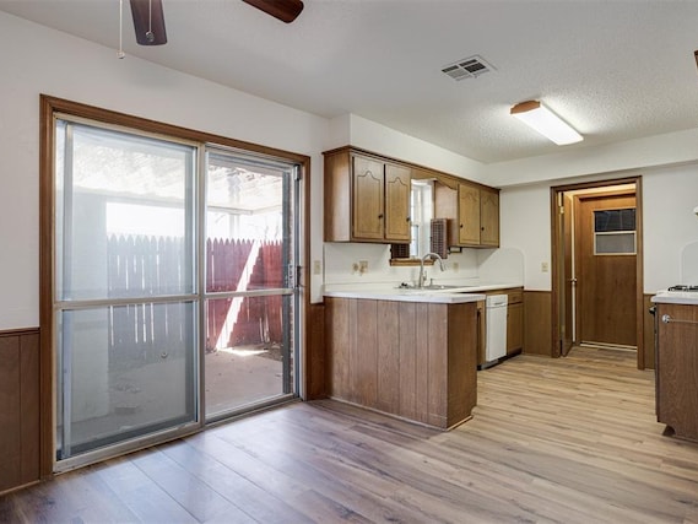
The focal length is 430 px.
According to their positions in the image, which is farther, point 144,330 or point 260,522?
point 144,330

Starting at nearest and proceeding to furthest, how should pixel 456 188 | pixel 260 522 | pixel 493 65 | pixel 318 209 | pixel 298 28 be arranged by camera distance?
pixel 260 522, pixel 298 28, pixel 493 65, pixel 318 209, pixel 456 188

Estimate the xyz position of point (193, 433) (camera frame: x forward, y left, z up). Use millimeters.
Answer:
(2899, 1062, -1171)

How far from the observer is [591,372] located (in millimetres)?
4565

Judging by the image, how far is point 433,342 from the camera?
300cm

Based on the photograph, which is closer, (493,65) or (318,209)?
(493,65)

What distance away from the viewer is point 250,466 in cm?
241

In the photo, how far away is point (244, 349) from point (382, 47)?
7.75 feet

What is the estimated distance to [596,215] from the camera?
624 cm

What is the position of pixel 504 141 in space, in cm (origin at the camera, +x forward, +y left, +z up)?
(456, -165, 127)

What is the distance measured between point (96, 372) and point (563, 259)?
534cm

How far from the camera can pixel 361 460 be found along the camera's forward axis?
249cm

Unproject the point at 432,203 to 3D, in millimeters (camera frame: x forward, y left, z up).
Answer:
(5067, -983, 694)

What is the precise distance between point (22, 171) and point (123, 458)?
1718 mm

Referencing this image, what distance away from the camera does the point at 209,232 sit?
3.11 meters

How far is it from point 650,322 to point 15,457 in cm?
552

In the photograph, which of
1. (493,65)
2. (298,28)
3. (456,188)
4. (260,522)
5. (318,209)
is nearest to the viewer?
(260,522)

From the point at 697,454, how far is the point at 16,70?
4.38 meters

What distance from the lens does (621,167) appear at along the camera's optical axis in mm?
4610

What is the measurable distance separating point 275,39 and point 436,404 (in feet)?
8.38

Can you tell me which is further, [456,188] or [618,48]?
[456,188]

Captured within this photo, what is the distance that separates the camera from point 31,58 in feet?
7.45

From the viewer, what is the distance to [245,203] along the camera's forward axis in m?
3.37
